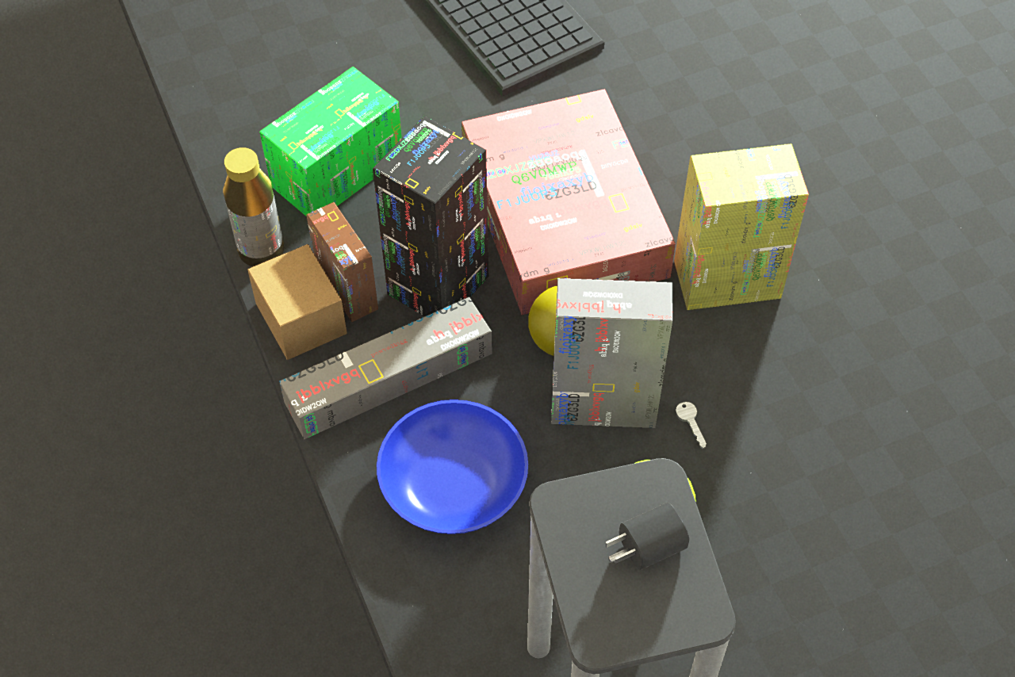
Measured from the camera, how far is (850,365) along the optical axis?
4.563ft

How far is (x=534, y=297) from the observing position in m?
1.404

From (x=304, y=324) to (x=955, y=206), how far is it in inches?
25.97

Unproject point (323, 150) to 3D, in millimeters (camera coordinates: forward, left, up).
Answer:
(1427, 176, 180)

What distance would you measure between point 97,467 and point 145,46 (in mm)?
679

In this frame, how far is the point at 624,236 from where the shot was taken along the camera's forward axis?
4.607ft

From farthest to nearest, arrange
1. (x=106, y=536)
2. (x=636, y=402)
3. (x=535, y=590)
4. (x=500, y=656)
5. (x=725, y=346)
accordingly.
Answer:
(x=106, y=536) → (x=725, y=346) → (x=636, y=402) → (x=500, y=656) → (x=535, y=590)

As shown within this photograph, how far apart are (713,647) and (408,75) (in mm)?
826

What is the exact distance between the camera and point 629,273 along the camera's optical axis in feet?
4.651

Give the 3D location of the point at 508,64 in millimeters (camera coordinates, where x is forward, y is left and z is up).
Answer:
(1580, -1, 290)

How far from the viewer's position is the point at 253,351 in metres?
2.157

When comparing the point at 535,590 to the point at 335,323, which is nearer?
the point at 535,590

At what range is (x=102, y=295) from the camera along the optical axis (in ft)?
7.259

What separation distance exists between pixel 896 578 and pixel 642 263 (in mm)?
370

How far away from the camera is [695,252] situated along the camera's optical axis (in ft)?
4.442

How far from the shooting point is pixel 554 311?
1347 mm

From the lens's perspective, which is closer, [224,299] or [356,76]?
[356,76]

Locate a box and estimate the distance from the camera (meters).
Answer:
[331,142], 1.432 meters
